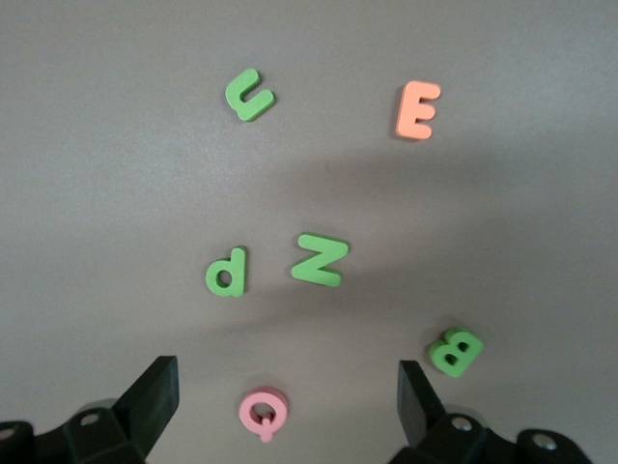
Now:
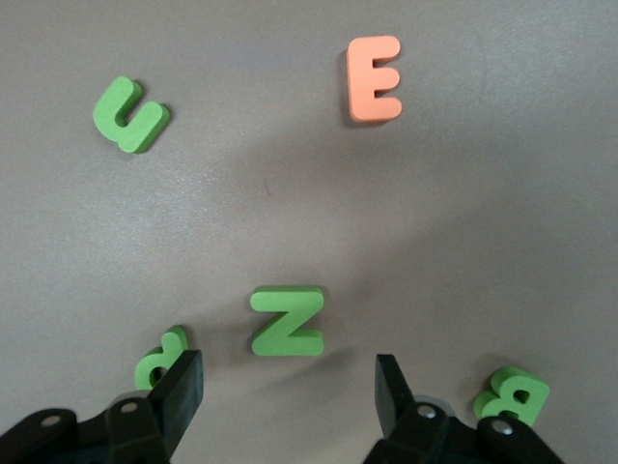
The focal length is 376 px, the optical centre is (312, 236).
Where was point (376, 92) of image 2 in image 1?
[416, 119]
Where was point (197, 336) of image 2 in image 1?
[253, 256]
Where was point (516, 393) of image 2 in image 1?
[459, 344]
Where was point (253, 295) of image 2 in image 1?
[301, 235]
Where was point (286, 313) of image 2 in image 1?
[320, 253]
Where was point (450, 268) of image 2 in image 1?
[437, 249]
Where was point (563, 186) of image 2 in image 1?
[525, 211]
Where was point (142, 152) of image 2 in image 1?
[250, 121]
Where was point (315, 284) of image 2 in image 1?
[344, 238]
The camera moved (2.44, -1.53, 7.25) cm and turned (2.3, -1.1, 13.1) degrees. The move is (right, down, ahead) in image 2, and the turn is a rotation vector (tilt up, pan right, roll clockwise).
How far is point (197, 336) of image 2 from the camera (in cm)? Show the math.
Same point in image 1: (253, 256)
Lens distortion: small
Corrected for the turn = (253, 256) rotated by (-2.3, 1.1, -13.1) degrees = (268, 283)
Shift in x = 268 - 197 = 71 px
Pixels from centre = 268 - 312 = -44 px
Depth = (focal length · move right - pixels from centre · move ahead) / shift = (376 · 2.44 - (-44) · 7.25) / 71 = (917.44 - (-319)) / 71 = 1236.44 / 71 = 17.4 cm
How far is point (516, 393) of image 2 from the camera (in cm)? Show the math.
Same point in image 1: (459, 344)
Lens distortion: small
Corrected for the turn = (459, 344) rotated by (-2.3, 1.1, -13.1) degrees = (492, 324)
Shift in y = 324 - 393 = -69 px
Pixels from centre = 324 - 236 = 88 px
Depth = (focal length · move down - pixels from centre · move ahead) / shift = (376 · (-1.53) - 88 · 7.25) / (-69) = (-575.28 - 638) / (-69) = -1213.28 / (-69) = 17.6 cm
